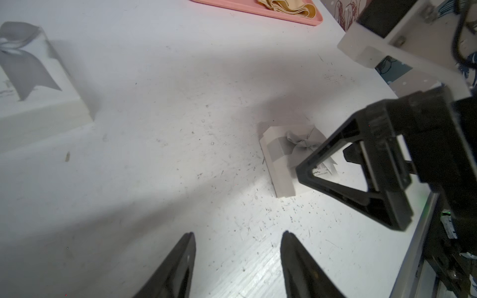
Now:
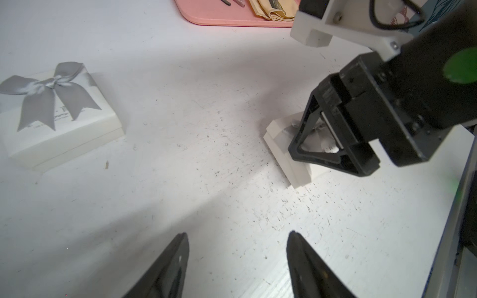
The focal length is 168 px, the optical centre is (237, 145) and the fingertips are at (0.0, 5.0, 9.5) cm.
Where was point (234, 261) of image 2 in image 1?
[210, 273]
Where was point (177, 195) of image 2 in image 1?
[152, 198]
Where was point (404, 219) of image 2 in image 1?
[378, 232]
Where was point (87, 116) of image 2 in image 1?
[41, 97]
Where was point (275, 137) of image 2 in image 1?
[269, 143]
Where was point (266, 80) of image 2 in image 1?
[262, 76]
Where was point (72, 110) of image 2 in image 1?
[20, 87]
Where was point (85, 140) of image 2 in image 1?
[38, 125]
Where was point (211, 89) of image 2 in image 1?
[201, 78]
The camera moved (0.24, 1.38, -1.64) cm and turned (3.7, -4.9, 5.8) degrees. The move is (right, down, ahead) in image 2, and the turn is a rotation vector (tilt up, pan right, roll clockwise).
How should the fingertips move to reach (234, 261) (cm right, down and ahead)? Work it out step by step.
Same point in image 1: (210, 273)
Lens distortion: small
Without the rotation = (210, 273) rotated by (-3.7, 4.9, -5.8) degrees = (238, 292)
Disparity in y = 292 - 261 = 31 px
Pixels from centre = 292 - 145 = 147 px
Depth = (focal length * move down - pixels from centre * move ahead) / disparity = (168 * 1.38 - 147 * (-1.64)) / 31 = (231.84 - (-241.08)) / 31 = 472.92 / 31 = 15.3 cm
Right of the camera ≈ -0.2 cm
Down from the camera ≈ 9.9 cm
Offset = (right, down, depth) - fingertips = (-0.2, 9.9, 15.3) - (0.0, 5.0, 9.5) = (-0.2, 4.9, 5.8) cm
Would closing now pinch that exact spot? no
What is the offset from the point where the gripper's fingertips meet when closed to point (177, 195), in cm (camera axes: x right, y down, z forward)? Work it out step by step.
Same point in image 1: (152, 198)
Lens distortion: small
Without the rotation = (152, 198) rotated by (-3.7, 4.9, -5.8) degrees = (174, 216)
Disparity in y = 216 - 195 = 21 px
Pixels from centre = 216 - 145 = 71 px
Depth = (focal length * move down - pixels from centre * move ahead) / disparity = (168 * 1.38 - 71 * (-1.64)) / 21 = (231.84 - (-116.44)) / 21 = 348.28 / 21 = 16.6 cm
Right of the camera ≈ -5.9 cm
Down from the camera ≈ 4.7 cm
Offset = (right, down, depth) - fingertips = (-5.9, 4.7, 16.6) - (0.0, 5.0, 9.5) = (-5.9, -0.3, 7.1) cm
Would closing now pinch that exact spot? no
